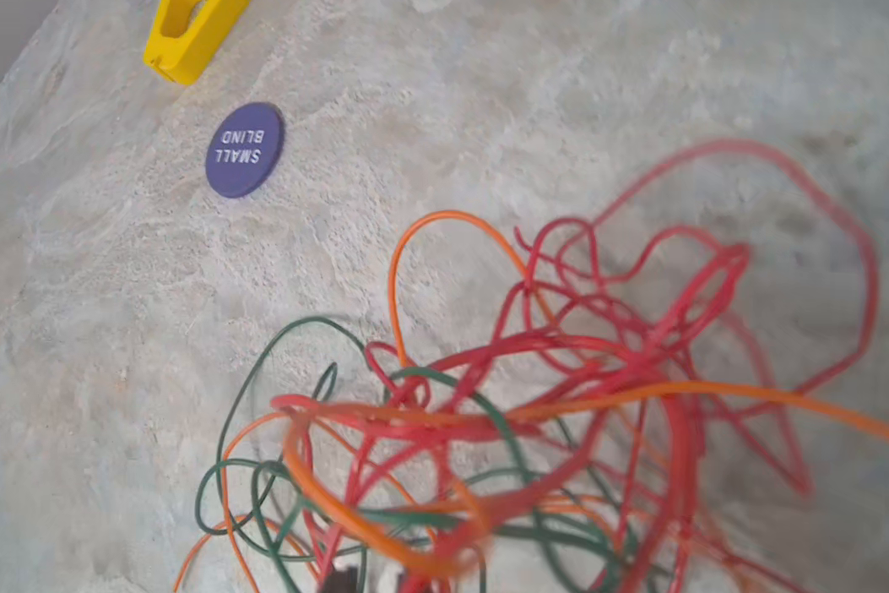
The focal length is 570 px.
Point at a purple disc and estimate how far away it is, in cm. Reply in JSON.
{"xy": [242, 155], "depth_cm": 29.0}
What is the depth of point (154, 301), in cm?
29.8
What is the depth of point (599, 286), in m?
0.188
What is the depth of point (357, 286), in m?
0.237
